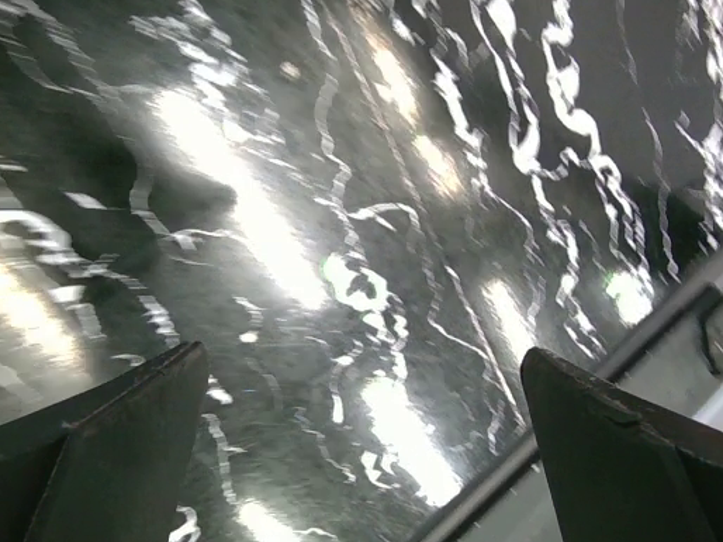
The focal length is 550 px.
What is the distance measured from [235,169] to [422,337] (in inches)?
5.76

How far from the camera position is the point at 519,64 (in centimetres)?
30.2

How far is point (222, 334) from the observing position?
264mm

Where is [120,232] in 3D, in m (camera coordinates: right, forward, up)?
(-0.101, 0.231, 0.016)

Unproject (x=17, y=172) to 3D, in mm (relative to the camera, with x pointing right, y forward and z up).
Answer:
(-129, 209, 37)

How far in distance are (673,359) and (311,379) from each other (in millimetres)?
332

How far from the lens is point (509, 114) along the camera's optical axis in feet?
1.010

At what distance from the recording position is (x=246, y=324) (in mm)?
268

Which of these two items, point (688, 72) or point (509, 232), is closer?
point (509, 232)

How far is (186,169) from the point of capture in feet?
0.777

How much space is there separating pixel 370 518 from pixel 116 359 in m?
0.193

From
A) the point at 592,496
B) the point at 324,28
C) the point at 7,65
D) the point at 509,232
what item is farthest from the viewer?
the point at 509,232

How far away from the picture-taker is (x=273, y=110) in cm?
24.7

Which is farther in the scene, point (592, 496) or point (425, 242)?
point (425, 242)

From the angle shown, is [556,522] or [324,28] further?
[556,522]

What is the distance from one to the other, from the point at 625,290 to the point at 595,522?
337mm

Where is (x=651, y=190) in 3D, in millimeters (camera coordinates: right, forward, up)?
(206, 385, 57)

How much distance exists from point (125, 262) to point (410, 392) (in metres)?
0.178

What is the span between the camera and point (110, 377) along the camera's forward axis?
0.802ft

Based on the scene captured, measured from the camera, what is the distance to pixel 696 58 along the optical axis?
0.369 meters

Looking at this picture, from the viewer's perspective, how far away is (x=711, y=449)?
0.079 metres

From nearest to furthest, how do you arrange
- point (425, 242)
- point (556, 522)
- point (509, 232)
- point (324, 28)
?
1. point (324, 28)
2. point (425, 242)
3. point (509, 232)
4. point (556, 522)

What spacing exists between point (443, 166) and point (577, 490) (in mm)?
212
